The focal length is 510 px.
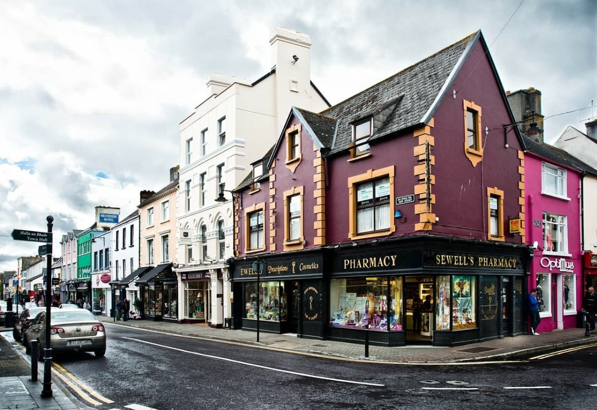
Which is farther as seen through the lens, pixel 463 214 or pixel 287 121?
pixel 287 121

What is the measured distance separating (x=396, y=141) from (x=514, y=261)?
7.15 metres

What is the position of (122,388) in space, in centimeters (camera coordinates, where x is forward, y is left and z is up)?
(1043, 363, -379)

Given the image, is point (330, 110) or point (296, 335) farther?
point (330, 110)

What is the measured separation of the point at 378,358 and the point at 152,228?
1116 inches

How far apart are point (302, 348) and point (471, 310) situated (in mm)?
6176

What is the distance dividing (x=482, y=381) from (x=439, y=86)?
10810 millimetres

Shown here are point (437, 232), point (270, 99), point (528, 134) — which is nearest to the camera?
point (437, 232)

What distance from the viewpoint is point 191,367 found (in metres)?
12.9

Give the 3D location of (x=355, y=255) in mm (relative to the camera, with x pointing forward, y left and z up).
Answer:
(18828, -2142, -1882)

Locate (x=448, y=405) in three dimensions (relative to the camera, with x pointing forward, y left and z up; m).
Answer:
(8.52, -2.54, -3.38)

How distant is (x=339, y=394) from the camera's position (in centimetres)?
941

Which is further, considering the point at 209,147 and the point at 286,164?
the point at 209,147

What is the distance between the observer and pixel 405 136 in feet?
58.0

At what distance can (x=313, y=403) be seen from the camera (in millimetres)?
8672

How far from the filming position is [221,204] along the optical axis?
29172 mm

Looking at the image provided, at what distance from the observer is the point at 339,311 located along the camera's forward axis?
19.9 meters

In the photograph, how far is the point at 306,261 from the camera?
69.3 ft

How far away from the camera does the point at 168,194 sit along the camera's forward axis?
120ft

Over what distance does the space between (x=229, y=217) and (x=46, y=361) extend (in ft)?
61.5

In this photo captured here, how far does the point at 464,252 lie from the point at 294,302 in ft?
28.2

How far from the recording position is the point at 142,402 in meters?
9.11

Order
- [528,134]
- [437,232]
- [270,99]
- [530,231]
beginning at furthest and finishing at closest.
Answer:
[270,99]
[528,134]
[530,231]
[437,232]
